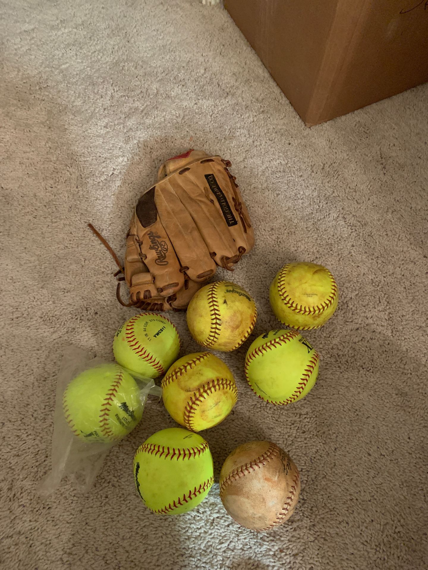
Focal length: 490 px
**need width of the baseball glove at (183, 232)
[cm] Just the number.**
16.3

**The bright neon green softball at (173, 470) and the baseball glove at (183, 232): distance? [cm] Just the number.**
31.8

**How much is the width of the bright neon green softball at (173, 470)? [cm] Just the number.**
9.8

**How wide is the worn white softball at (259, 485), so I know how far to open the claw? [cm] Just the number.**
10.2

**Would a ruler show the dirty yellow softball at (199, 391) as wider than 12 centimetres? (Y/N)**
N

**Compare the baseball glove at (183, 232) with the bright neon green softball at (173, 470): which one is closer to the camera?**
bright neon green softball

